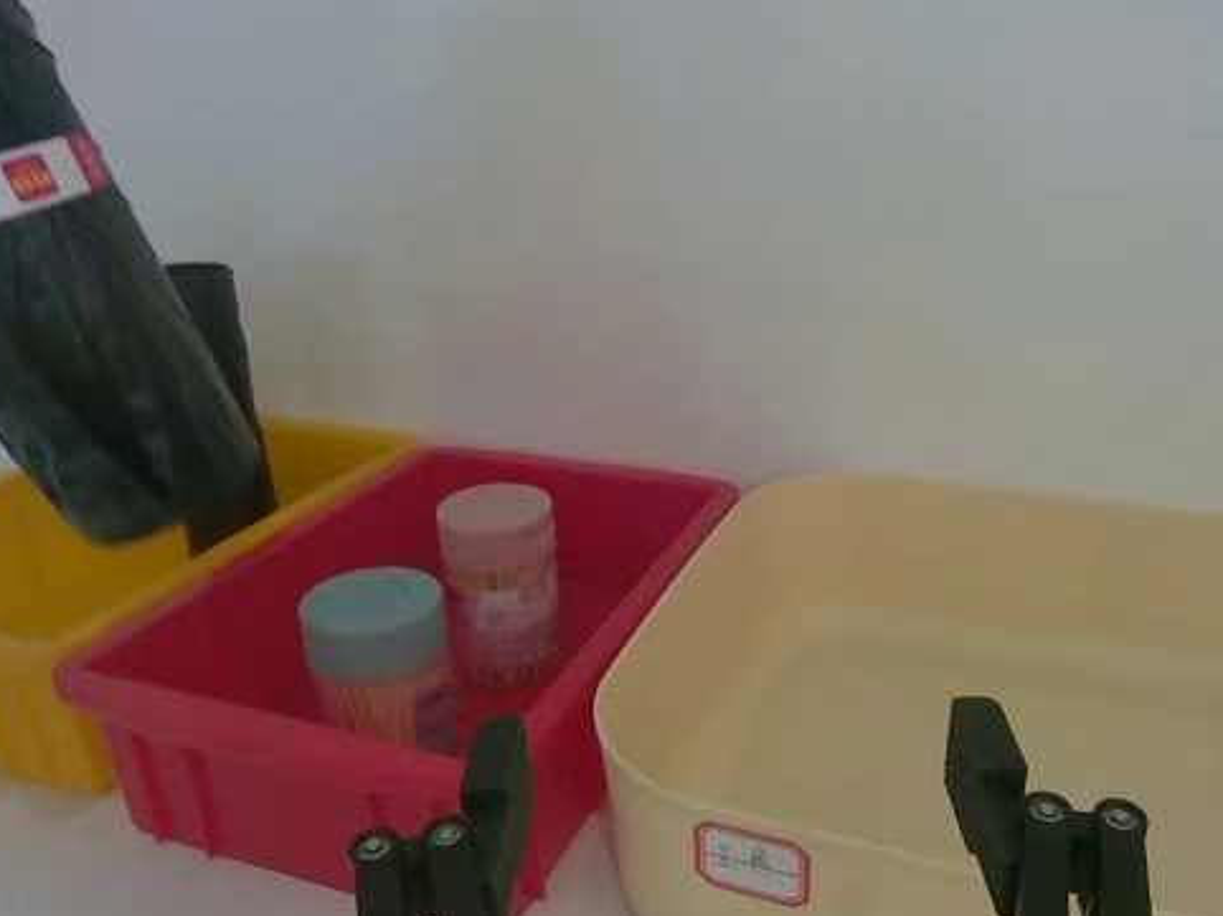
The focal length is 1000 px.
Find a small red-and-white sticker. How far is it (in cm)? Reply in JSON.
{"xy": [742, 861], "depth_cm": 25.7}
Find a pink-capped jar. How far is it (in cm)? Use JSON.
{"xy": [493, 526], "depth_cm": 40.8}
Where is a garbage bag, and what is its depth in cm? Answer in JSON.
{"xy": [21, 257], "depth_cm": 18.0}
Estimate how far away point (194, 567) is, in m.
0.399
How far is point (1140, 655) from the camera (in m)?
0.438
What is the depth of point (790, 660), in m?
0.454
